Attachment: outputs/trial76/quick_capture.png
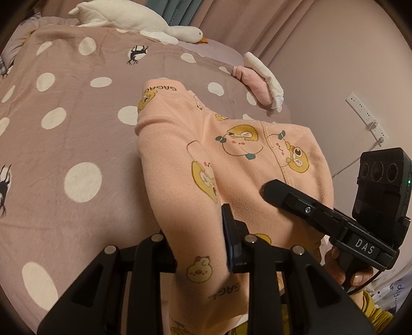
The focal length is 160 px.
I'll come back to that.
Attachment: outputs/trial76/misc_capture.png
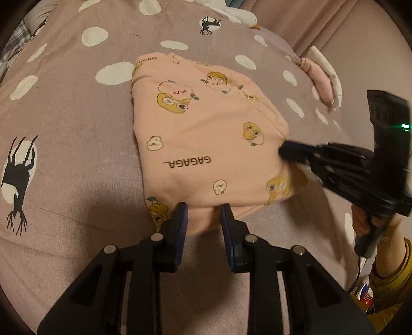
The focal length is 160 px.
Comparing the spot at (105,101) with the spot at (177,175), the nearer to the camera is the spot at (177,175).
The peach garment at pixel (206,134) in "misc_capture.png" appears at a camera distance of 0.138 m.
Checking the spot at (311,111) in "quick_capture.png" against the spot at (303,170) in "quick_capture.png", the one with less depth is the spot at (303,170) in "quick_capture.png".
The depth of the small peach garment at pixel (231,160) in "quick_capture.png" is 0.131 m.
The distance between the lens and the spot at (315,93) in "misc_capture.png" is 0.496 m.
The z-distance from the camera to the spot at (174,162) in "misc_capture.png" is 0.114 m.
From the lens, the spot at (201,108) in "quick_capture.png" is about 0.146 m away.
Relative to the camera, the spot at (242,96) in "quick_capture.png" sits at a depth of 0.597 m.
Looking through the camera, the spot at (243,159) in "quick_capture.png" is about 0.128 m away.
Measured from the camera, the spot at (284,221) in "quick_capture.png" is 0.110 m away.
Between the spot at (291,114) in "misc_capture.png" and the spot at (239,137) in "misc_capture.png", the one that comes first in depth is the spot at (239,137) in "misc_capture.png".
